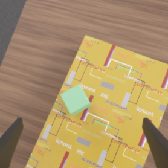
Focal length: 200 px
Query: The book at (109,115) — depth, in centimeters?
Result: 22.3
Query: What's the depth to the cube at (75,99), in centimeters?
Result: 20.8
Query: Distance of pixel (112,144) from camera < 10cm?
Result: no
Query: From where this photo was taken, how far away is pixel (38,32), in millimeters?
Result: 292
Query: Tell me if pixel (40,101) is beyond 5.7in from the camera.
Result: yes
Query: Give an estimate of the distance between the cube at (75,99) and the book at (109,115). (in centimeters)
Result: 4.5
